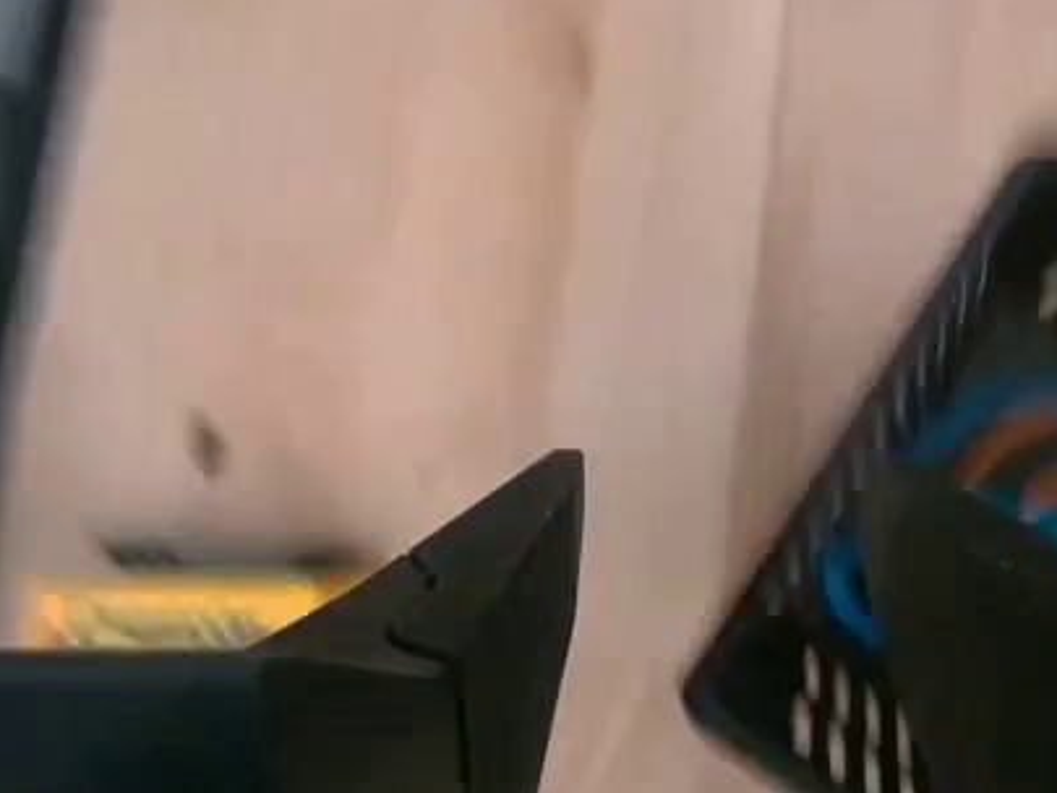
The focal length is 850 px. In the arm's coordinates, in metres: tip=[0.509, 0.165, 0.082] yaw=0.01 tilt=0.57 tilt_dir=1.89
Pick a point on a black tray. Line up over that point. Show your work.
Black tray: at (1019, 254)
Where the gripper would land: (774, 486)
Offset right in the image ≈ 0.056 m
Offset up in the image ≈ 0.051 m
Image right, in the arm's axes = (cos(yaw), sin(yaw)) = (cos(0.01), sin(0.01)) = (1.000, 0.010)
Image up, in the arm's axes = (-sin(yaw), cos(yaw)) = (-0.010, 1.000)
Move = offset right × image right + offset up × image up = 0.056 × (1.000, 0.010) + 0.051 × (-0.010, 1.000) = (0.055, 0.052) m
Target = tip + move = (0.509, 0.165) + (0.055, 0.052) = (0.564, 0.217) m
Distance to move = √(0.055² + 0.052²) = 0.076 m
Lined up before the move (within 0.02 m)? 0.076 ≥ 0.02, so no
